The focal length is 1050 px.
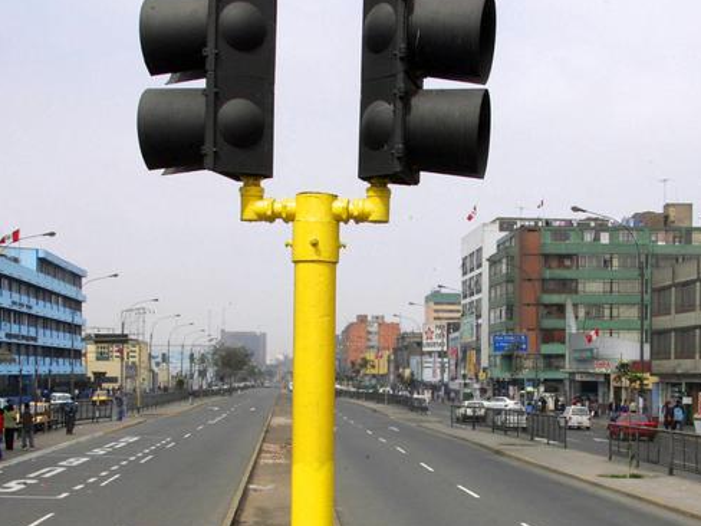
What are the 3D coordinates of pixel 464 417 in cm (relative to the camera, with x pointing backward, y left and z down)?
(-6448, -694, 942)

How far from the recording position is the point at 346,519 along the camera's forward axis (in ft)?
67.9

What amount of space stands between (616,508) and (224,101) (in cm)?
2204

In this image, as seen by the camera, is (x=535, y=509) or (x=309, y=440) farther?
(x=535, y=509)

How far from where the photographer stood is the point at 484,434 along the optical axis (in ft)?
179

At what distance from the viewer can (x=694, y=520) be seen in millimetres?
21988

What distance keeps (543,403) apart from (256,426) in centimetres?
2794

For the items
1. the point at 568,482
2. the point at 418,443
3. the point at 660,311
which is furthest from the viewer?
the point at 660,311

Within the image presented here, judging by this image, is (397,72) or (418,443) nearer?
(397,72)

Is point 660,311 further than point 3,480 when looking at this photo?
Yes

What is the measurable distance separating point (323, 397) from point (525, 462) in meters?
34.3

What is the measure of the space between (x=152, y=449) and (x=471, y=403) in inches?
1148

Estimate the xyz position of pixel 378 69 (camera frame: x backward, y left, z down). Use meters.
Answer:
(-3.87, -0.10, -0.71)

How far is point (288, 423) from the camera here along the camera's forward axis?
62.8 m

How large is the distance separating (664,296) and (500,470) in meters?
47.8

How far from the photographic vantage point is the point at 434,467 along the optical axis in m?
33.6

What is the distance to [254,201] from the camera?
3985 mm

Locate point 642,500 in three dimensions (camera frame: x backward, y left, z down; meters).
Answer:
(-25.41, -6.94, 5.66)

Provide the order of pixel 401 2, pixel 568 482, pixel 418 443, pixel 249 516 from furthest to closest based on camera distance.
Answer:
pixel 418 443 > pixel 568 482 > pixel 249 516 > pixel 401 2

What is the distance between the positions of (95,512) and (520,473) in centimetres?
1545

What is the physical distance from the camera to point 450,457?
1506 inches

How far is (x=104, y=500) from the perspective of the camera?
23314mm

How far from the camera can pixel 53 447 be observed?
4104 cm
